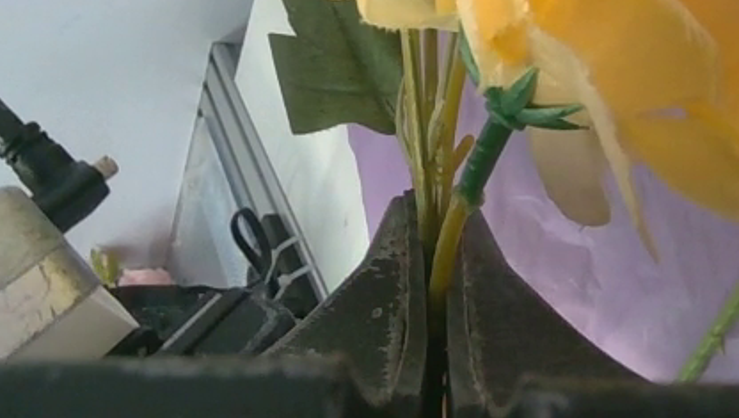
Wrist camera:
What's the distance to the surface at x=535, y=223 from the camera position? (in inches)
12 in
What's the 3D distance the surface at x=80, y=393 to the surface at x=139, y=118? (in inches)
28 in
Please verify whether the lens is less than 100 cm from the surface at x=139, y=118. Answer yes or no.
Yes
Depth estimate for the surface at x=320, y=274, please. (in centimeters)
50 cm
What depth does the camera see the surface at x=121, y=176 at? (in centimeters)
76 cm
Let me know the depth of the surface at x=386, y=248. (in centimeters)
11 cm
